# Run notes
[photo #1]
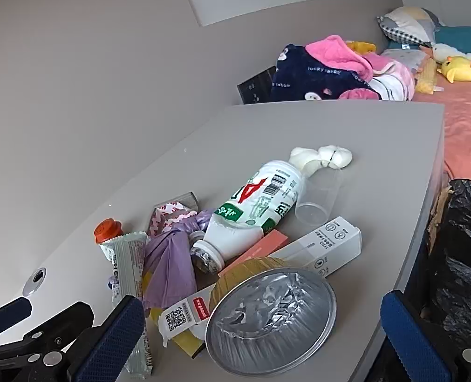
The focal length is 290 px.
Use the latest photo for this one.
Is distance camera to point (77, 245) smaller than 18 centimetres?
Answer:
no
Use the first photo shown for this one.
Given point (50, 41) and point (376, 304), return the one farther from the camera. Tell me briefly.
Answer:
My answer is point (50, 41).
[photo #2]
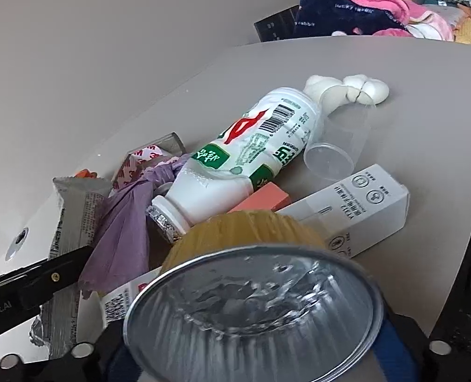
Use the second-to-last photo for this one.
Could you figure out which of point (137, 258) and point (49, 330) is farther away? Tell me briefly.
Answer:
It would be point (137, 258).
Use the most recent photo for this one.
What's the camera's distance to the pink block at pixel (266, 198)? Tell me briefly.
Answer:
Estimated at 15.8 centimetres.
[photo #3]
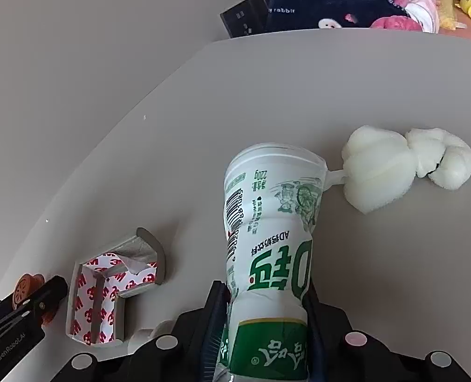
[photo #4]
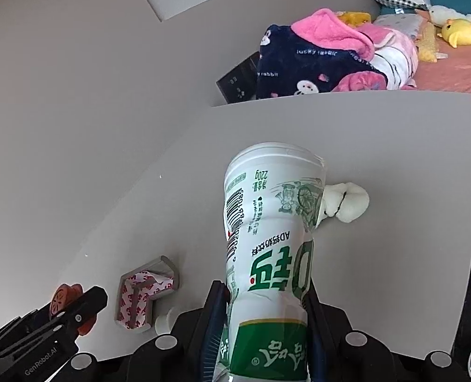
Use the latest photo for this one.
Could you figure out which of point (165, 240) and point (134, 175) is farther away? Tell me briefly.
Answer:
I think point (134, 175).
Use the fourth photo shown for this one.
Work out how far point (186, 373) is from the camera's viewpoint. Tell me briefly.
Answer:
6.4 centimetres, roughly.
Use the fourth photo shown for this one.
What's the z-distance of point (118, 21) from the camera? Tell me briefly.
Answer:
I'd estimate 41.8 centimetres.
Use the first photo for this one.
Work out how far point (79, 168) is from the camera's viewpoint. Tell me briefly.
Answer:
Depth: 46.4 centimetres.
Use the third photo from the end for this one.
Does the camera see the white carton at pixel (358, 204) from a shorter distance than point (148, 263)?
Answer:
yes
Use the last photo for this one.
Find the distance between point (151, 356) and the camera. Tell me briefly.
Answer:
Roughly 6.6 centimetres from the viewpoint.
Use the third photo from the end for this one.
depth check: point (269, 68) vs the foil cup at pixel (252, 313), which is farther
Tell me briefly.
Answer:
It would be point (269, 68).
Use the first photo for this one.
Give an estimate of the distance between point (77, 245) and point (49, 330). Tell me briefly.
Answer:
Estimated: 33.8 centimetres.
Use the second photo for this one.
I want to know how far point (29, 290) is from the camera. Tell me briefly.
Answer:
Somewhere near 10.9 centimetres.
